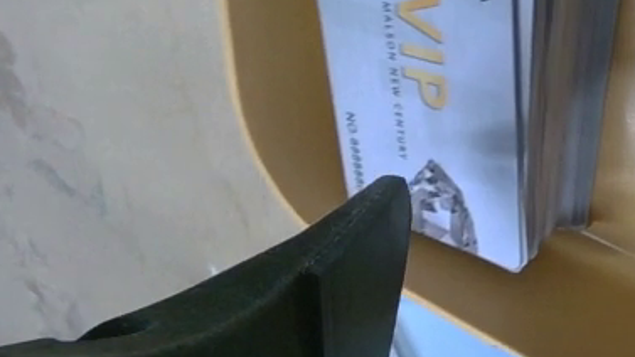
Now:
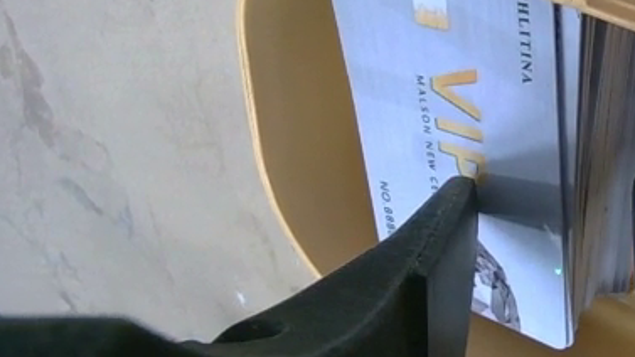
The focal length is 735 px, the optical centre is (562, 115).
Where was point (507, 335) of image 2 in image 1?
[465, 258]
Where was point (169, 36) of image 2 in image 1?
[145, 2]
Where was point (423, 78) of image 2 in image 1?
[389, 4]
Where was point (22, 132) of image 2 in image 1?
out of view
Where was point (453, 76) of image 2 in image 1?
[418, 1]
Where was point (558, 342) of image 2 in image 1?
[513, 266]
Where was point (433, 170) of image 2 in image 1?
[397, 97]
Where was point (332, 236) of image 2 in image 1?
[304, 184]
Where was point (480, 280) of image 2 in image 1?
[440, 205]
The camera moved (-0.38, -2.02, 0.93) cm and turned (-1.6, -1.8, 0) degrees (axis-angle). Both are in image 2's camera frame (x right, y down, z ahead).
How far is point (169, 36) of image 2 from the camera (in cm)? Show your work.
Match in image 1: (145, 2)
Lens distortion: small
Without the rotation = (145, 2) rotated by (1.6, 1.8, 0) degrees = (173, -17)
Parallax in y = -17 - 36 = -53 px
Pixels from centre = -17 - 115 = -132 px
Depth = (focal length · move down - pixels from centre · move ahead) / parallax = (735 · (-2.02) - (-132) · 0.93) / (-53) = (-1484.7 - (-122.76)) / (-53) = -1361.94 / (-53) = 25.7 cm
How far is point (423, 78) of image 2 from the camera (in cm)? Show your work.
Match in image 1: (389, 4)
Lens distortion: small
Without the rotation = (389, 4) rotated by (1.6, 1.8, 0) degrees = (412, -16)
Parallax in y = -16 - 78 = -94 px
Pixels from centre = -16 - 115 = -131 px
Depth = (focal length · move down - pixels from centre · move ahead) / parallax = (735 · (-2.02) - (-131) · 0.93) / (-94) = (-1484.7 - (-121.83)) / (-94) = -1362.87 / (-94) = 14.5 cm
